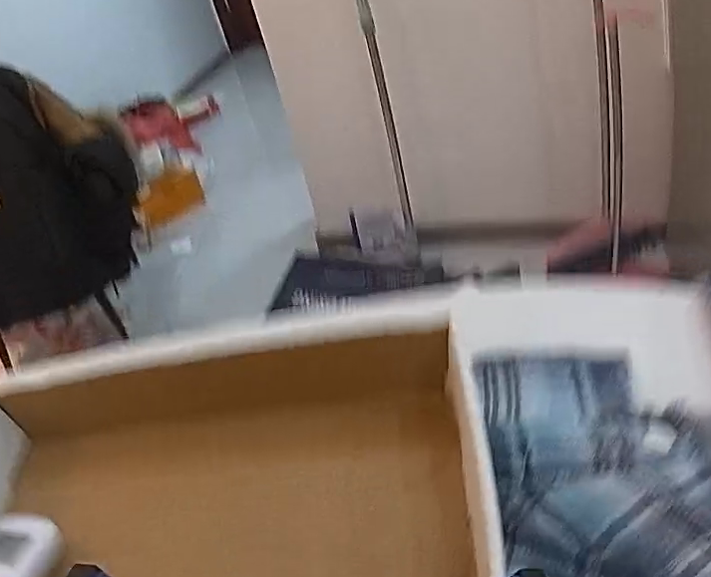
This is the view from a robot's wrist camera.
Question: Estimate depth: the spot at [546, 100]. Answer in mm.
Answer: 1349 mm

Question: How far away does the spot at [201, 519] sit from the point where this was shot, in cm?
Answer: 23.7 cm

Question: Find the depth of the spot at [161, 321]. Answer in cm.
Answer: 167.4 cm

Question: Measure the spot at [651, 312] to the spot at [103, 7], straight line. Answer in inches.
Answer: 124.3 in

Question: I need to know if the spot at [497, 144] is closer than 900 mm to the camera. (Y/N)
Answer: N

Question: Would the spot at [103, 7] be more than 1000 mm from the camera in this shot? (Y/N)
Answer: Y

